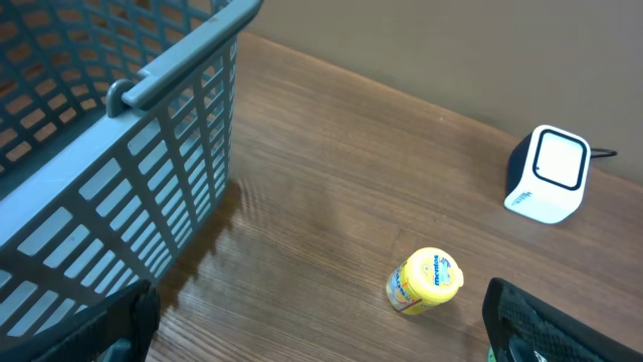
In 3D, how far are the fingertips from the basket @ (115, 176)? -> ~16.1 cm
How far would the fingers have to move in a straight line to touch the yellow container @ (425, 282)? -> ~26.5 cm
